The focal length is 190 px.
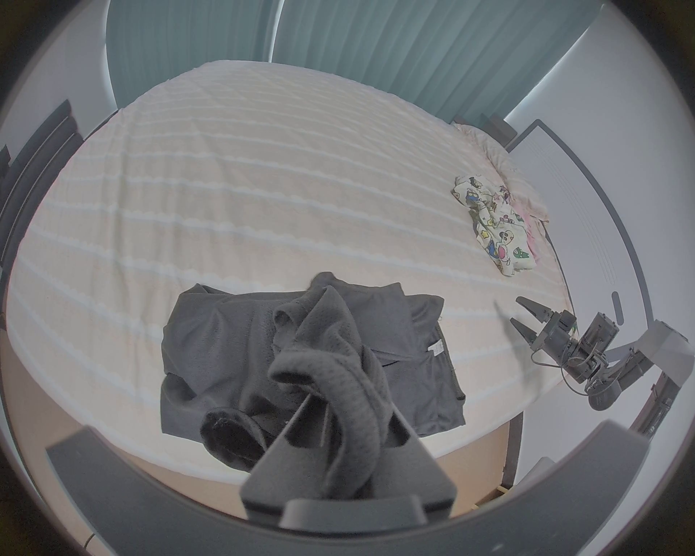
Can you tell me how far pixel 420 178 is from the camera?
0.437 metres

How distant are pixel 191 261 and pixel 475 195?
2.101ft

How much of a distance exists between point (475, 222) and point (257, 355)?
56.2cm

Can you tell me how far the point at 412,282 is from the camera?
0.979 ft

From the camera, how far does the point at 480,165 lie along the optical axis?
2.245 feet

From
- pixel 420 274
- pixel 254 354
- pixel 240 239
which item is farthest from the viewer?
pixel 420 274

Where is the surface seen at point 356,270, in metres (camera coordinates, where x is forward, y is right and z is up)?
(0.274, 0.014, 0.011)

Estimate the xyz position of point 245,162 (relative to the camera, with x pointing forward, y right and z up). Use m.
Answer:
(0.284, -0.183, 0.211)

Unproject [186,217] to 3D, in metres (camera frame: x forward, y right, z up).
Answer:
(0.215, -0.234, 0.088)

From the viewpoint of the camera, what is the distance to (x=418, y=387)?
0.734 ft

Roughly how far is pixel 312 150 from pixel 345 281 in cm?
29.4

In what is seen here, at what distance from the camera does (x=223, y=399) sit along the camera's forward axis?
0.446 ft

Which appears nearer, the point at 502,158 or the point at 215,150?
the point at 215,150

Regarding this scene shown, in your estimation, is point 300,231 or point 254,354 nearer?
point 254,354

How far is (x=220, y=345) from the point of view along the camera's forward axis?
0.151 m

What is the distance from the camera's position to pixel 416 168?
0.454m

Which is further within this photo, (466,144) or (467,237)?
(466,144)

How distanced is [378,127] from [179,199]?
57.3 cm

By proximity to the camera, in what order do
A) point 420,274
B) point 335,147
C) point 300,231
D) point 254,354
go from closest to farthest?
1. point 254,354
2. point 300,231
3. point 420,274
4. point 335,147

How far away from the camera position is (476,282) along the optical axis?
1.178ft

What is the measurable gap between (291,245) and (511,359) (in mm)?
513

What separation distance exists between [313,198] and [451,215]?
339 mm

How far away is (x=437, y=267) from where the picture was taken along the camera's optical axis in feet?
1.087
